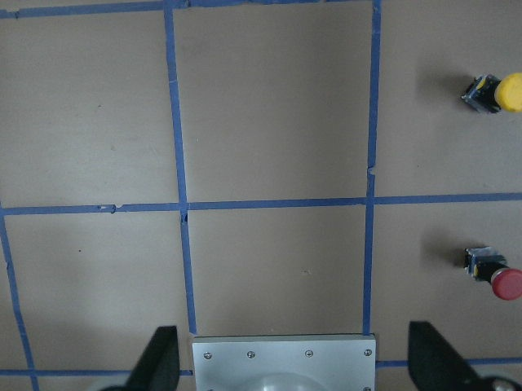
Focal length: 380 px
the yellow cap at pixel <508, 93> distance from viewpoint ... 37.2 cm.
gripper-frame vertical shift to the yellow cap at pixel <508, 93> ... Up 13.4 cm.
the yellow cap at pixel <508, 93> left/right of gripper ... Right.
